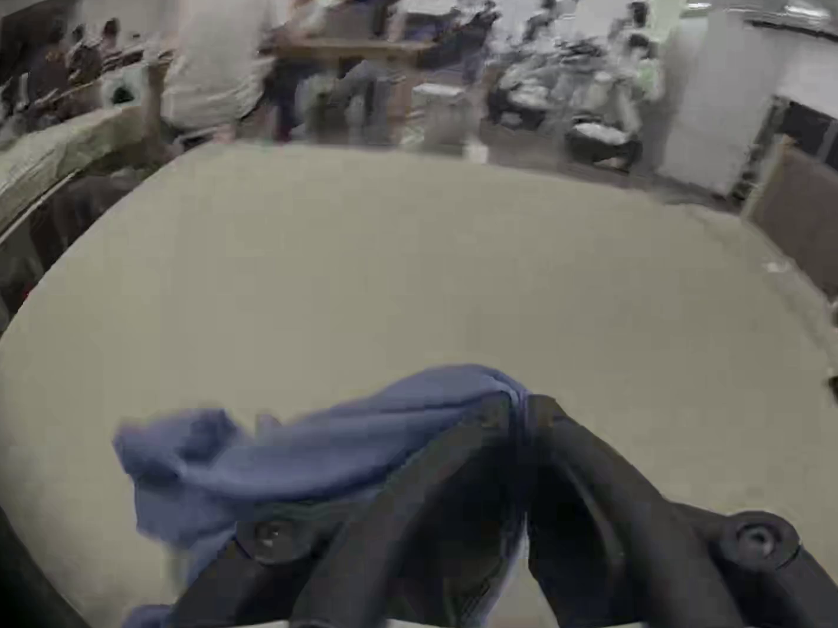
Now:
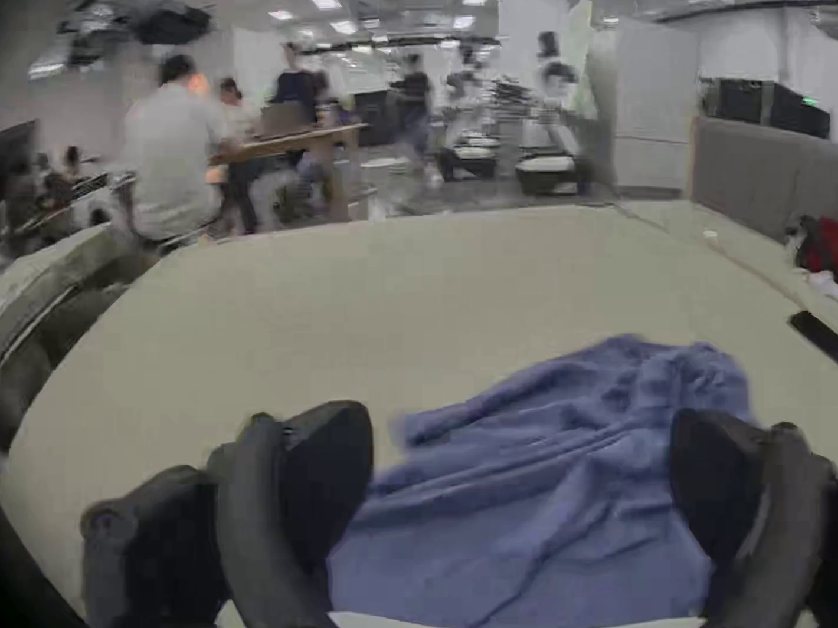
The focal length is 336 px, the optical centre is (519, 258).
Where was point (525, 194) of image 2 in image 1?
[571, 157]
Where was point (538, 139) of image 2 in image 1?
[596, 104]
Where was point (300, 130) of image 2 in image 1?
[362, 37]
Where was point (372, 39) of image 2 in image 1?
out of view
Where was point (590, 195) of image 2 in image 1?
[630, 175]
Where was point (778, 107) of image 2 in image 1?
[837, 148]
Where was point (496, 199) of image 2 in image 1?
[539, 155]
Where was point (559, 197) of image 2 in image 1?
[604, 170]
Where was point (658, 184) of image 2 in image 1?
[699, 183]
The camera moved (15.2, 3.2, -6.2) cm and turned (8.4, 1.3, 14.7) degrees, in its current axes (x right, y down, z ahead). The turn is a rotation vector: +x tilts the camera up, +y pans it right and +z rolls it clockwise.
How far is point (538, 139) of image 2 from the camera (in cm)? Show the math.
Match in image 1: (596, 104)
Lens distortion: too large to triangulate
Depth ≈ 374.9 cm
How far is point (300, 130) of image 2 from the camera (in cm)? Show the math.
Match in image 1: (362, 37)
Lens distortion: too large to triangulate
Depth ≈ 163.4 cm
